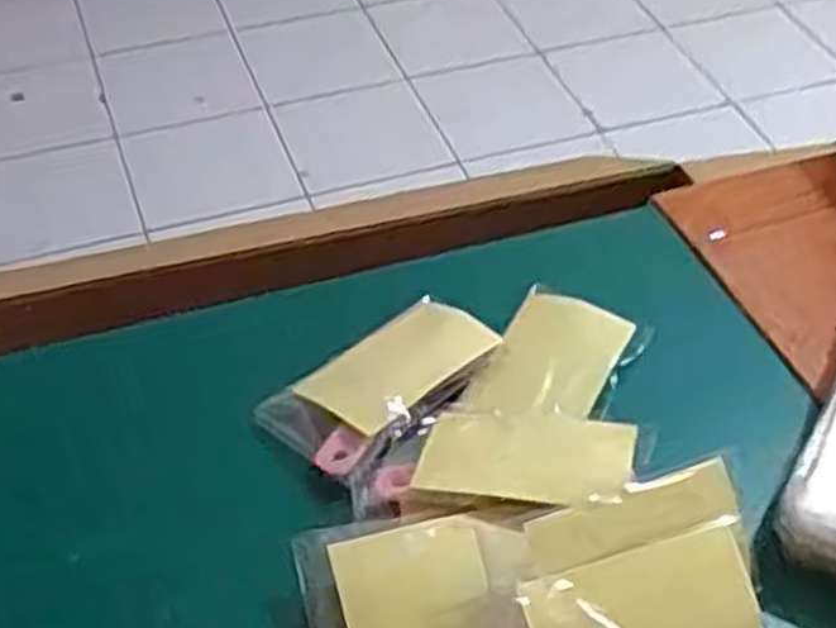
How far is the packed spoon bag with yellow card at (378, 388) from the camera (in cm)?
49.1
